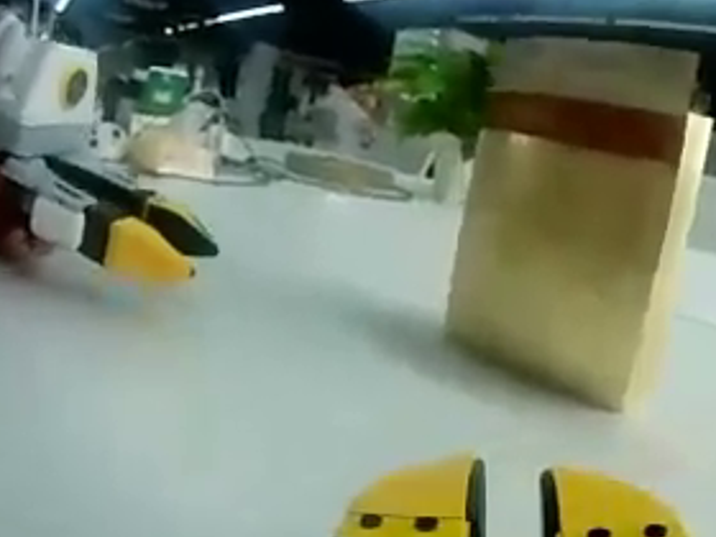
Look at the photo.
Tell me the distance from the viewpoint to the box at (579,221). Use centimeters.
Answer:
24.4 cm
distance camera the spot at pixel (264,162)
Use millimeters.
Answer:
1118 mm
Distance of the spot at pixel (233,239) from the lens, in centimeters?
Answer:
48.1 cm
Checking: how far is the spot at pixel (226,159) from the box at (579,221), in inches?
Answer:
35.5 in
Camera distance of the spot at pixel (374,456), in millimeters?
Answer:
193 mm
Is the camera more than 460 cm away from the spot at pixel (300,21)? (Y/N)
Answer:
Y
